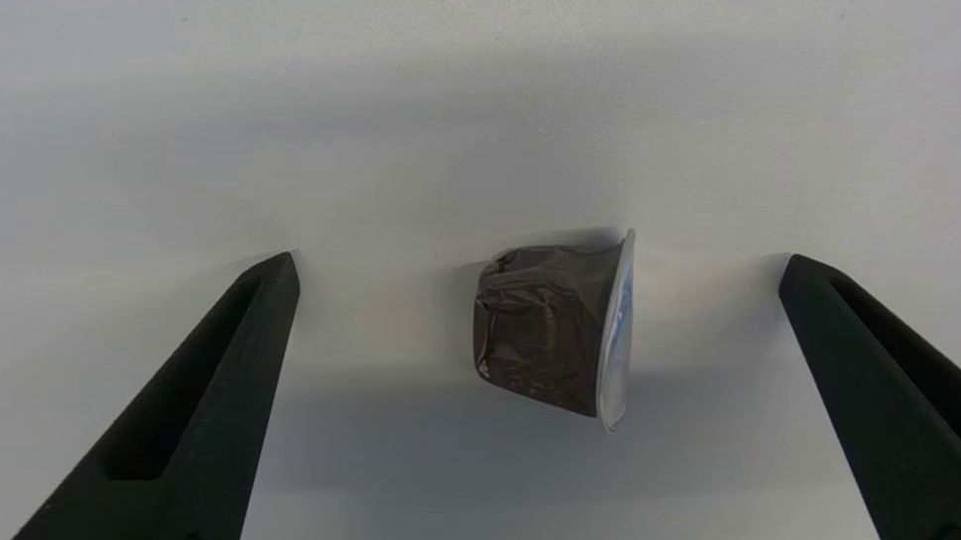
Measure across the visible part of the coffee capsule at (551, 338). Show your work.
True size: about 2.9 cm
Edge pixels: (550, 404), (554, 244)
Size in the image = sqrt((554 - 550)^2 + (404 - 244)^2) = 160 px
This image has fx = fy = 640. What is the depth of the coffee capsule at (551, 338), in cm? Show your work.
Depth = focal length * true size / size in the image = 640 * 2.9 / 160 = 11.6 cm
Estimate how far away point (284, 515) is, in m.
0.142
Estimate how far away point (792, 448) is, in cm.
13.9
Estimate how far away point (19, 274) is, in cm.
12.2
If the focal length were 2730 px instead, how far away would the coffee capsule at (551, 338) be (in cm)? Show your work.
Depth = focal length * true size / size in the image = 2730 * 2.9 / 160 = 49.5 cm
